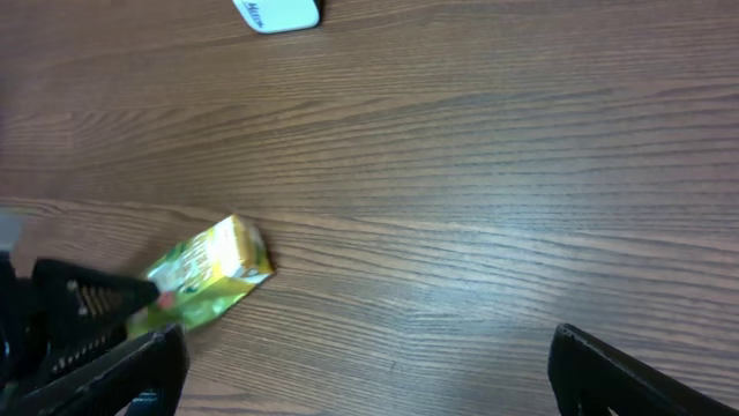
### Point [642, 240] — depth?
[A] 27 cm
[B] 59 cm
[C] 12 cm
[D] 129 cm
[A] 27 cm

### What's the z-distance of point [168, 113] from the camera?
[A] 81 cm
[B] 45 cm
[B] 45 cm

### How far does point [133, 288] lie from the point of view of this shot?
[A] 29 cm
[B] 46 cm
[A] 29 cm

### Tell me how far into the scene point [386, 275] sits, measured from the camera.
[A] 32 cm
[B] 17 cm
[A] 32 cm

